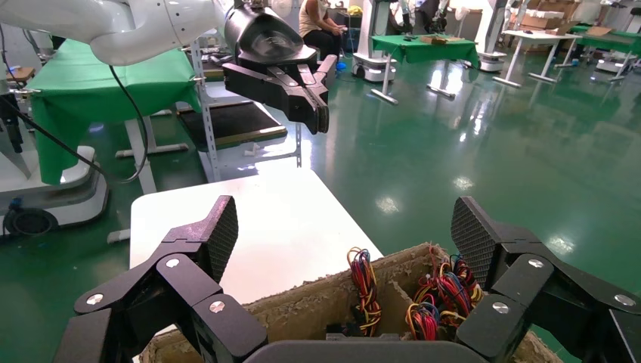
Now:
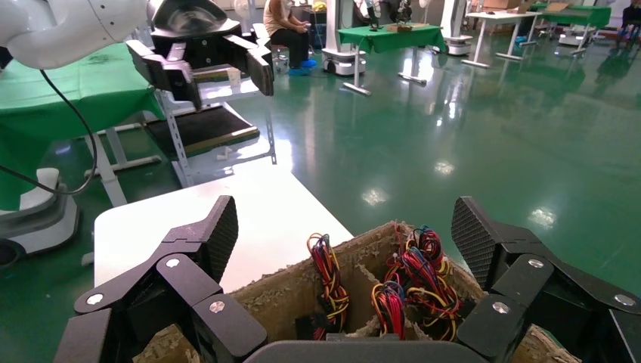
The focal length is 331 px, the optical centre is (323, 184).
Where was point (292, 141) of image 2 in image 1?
[314, 143]
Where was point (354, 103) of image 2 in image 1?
[379, 110]
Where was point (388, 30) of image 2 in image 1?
[422, 41]
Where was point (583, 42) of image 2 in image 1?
[622, 70]
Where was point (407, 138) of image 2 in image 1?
[430, 150]
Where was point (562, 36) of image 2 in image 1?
[600, 62]
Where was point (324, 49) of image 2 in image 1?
[355, 53]
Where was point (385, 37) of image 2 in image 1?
[419, 48]
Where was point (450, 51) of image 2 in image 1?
[482, 67]
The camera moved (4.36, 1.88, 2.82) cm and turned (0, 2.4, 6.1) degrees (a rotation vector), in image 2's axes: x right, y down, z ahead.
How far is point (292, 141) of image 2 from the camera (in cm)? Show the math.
Same point in image 1: (314, 143)
Lens distortion: small
Without the rotation = (314, 143) rotated by (0, -2.4, -6.1) degrees = (296, 145)
Parallax in x = 296 - 292 = 4 px, too small to triangulate
Depth by eye ≈ 272.8 cm
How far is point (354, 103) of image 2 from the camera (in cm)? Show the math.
Same point in image 1: (379, 110)
Lens distortion: small
Without the rotation = (379, 110) rotated by (0, -2.4, -6.1) degrees = (357, 106)
Parallax in x = 357 - 354 = 3 px, too small to triangulate
Depth by eye ≈ 333.5 cm
